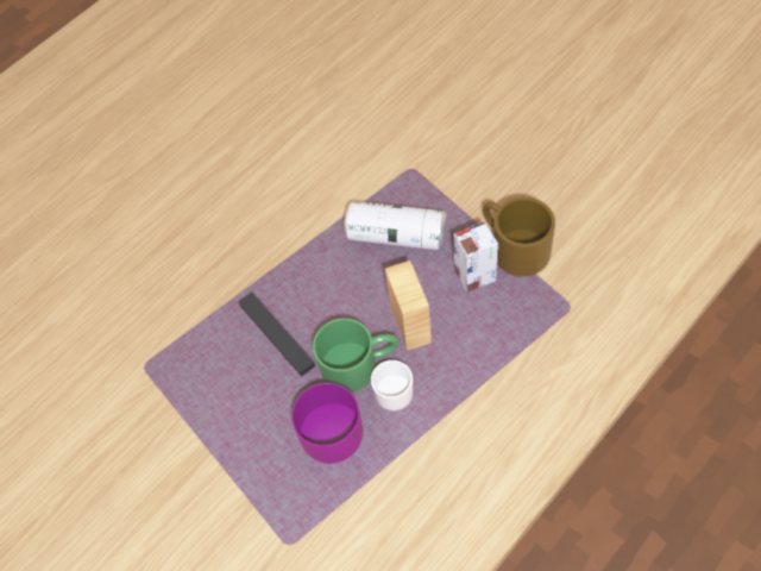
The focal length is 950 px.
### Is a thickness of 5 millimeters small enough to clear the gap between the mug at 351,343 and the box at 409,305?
Yes.

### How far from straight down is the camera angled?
31 degrees.

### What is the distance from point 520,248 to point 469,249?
70 millimeters.

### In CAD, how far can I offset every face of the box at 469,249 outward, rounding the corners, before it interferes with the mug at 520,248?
13 millimeters.

